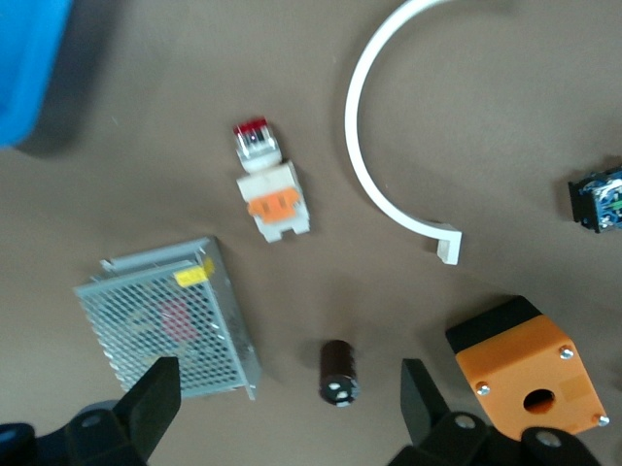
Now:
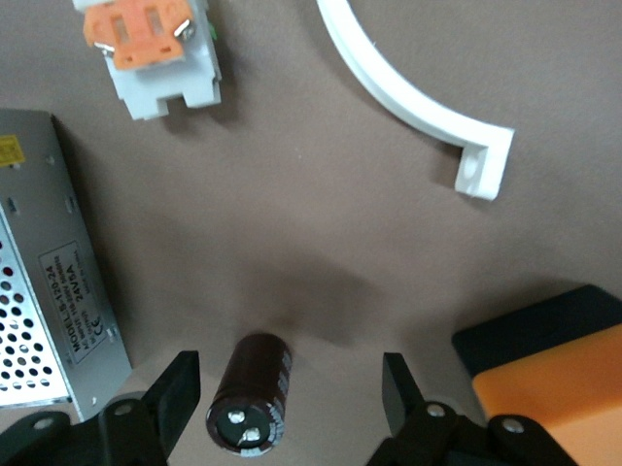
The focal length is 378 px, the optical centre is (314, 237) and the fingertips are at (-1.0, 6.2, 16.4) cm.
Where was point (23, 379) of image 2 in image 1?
[221, 377]
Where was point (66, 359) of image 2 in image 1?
[241, 365]
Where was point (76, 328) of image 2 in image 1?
[241, 349]
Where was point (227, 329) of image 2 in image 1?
[315, 340]
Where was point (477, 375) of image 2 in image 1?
[458, 353]
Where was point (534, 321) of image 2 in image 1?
[489, 320]
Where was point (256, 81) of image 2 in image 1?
[324, 209]
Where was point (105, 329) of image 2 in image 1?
[249, 347]
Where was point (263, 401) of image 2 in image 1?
[346, 376]
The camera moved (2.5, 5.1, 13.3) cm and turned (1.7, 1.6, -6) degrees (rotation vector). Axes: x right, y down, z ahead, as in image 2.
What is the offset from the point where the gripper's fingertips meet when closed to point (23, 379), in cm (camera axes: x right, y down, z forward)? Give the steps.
Match in image 1: (221, 377)
Lens distortion: small
With the camera's turn undone = (221, 377) rotated by (-1.7, -1.6, 6) degrees = (194, 380)
Parallax in x = 194 − 23 = 171 px
Pixels from centre = 194 − 314 = -120 px
Depth = (focal length × move right − pixels from centre × move ahead) ÷ parallax = (378 × 2.5 − (-120) × 13.3) ÷ 171 = (945 − (-1596)) ÷ 171 = 2541 ÷ 171 = 14.9 cm
Right of the camera ≈ -11.6 cm
Down from the camera ≈ 5.7 cm
Offset = (right, down, depth) − fingertips = (-11.6, 5.7, 14.9) − (-1.0, 6.2, 16.4) = (-10.6, -0.5, -1.5) cm
Between the fingers? no
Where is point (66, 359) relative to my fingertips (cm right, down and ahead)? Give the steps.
Match in image 1: (241, 365)
Lens distortion: small
With the camera's turn undone = (241, 365) rotated by (-1.7, -1.6, 6) degrees = (215, 369)
Parallax in x = 215 − 66 = 149 px
Pixels from centre = 215 − 314 = -99 px
Depth = (focal length × move right − pixels from centre × move ahead) ÷ parallax = (378 × 2.5 − (-99) × 13.3) ÷ 149 = (945 − (-1316.7)) ÷ 149 = 2261.7 ÷ 149 = 15.2 cm
Right of the camera ≈ -10.1 cm
Down from the camera ≈ 5.0 cm
Offset = (right, down, depth) − fingertips = (-10.1, 5.0, 15.2) − (-1.0, 6.2, 16.4) = (-9.1, -1.2, -1.2) cm
Between the fingers? no
